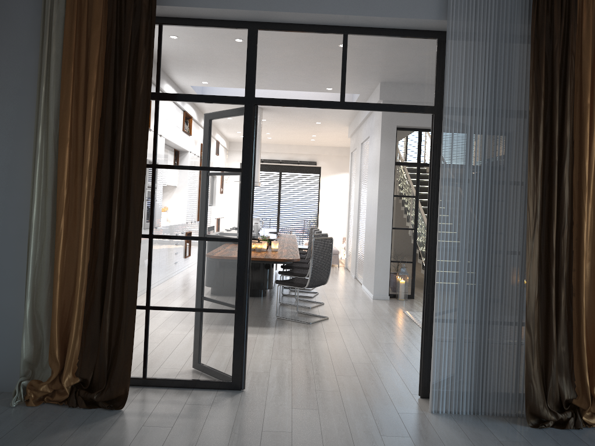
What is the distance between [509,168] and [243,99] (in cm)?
193

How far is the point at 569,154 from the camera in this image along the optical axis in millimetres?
3473

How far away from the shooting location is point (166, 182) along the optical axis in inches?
148

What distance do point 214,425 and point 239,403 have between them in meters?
0.39

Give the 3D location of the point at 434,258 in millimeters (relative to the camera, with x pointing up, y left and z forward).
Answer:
(-361, -1004, 3780)

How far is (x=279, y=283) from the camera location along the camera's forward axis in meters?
6.28

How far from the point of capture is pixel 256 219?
9.25 metres

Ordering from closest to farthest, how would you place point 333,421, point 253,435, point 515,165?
point 253,435 → point 333,421 → point 515,165

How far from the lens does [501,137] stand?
3538mm

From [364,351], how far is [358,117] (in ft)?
21.0

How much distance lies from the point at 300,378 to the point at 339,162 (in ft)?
41.4

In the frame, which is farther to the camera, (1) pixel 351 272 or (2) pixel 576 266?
(1) pixel 351 272

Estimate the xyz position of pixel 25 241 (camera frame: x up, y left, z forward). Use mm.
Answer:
(-222, 1868, 3535)

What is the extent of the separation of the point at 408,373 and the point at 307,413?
50.9 inches

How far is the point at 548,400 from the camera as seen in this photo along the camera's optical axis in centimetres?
338

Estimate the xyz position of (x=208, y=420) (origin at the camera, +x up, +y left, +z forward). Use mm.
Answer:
(-1322, 556, 3231)

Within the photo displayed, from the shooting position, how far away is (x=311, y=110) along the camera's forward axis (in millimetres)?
10469

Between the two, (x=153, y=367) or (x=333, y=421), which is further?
(x=153, y=367)

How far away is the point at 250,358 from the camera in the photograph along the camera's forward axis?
4.57 meters

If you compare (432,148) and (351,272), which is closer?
(432,148)

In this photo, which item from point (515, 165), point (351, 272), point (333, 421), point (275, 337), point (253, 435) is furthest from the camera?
point (351, 272)

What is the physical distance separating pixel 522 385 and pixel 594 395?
0.44m

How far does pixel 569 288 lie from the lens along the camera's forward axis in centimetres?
348
